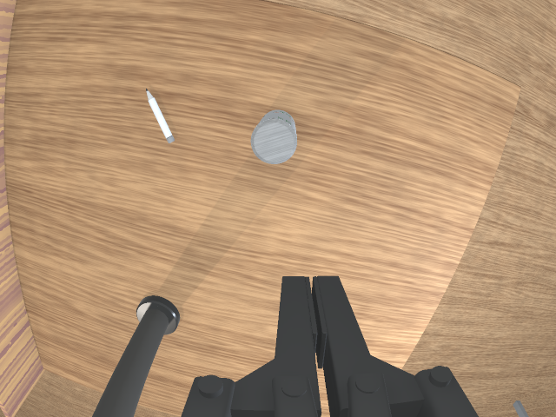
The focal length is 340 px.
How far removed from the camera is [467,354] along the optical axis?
5.415ft

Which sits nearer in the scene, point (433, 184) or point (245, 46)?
point (245, 46)

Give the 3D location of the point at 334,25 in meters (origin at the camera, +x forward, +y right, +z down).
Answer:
(0.443, 0.083, -0.267)

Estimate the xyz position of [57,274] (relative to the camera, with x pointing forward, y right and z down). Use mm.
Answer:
(622, -479, 143)

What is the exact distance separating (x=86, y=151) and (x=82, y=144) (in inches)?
0.59

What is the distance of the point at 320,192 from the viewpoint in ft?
1.763

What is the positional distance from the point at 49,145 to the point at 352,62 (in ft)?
1.775

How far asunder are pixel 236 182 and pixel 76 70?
340 millimetres

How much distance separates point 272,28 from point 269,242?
0.345 meters

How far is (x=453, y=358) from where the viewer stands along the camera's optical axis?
1.661m

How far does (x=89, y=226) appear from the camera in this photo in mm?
575

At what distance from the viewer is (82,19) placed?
43.9 cm

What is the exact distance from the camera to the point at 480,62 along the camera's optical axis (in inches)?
43.44

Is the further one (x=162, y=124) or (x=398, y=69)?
(x=162, y=124)

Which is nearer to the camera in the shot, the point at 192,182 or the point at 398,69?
the point at 398,69

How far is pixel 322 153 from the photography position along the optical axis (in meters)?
0.514

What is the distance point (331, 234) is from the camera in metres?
0.564
